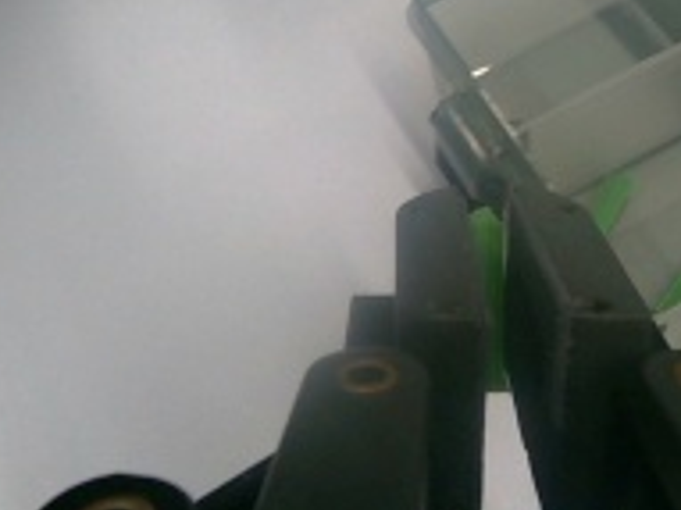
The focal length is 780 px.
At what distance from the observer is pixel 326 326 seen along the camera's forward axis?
196mm

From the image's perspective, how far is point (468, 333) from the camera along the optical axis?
7.7cm

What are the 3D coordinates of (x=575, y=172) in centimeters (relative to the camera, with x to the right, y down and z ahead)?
(5.7, -2.0, 18.2)

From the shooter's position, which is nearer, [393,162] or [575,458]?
[575,458]

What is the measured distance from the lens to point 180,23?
0.819 feet

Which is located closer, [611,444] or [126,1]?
[611,444]

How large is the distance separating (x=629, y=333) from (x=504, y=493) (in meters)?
0.11

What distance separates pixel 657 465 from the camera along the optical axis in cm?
6.4

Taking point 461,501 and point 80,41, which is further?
point 80,41

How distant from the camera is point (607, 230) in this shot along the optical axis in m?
0.18

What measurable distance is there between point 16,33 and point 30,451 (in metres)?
0.14

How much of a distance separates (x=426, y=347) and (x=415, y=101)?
5.90 inches

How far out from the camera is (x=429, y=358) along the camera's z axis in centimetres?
7.8

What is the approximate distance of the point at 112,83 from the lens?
24.6 cm

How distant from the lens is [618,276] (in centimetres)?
8.0

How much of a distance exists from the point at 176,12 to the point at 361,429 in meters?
0.21

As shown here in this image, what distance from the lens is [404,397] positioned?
0.07 metres

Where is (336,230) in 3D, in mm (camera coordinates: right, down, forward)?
(0, -7, 206)

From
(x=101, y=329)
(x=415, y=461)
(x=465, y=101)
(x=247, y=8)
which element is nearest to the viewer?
(x=415, y=461)

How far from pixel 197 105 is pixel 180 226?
0.132 feet

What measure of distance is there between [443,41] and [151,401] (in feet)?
0.37

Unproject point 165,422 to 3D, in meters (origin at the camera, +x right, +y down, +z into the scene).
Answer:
(-0.042, 0.041, 0.196)

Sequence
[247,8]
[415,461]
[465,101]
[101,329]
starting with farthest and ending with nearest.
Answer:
[247,8], [101,329], [465,101], [415,461]
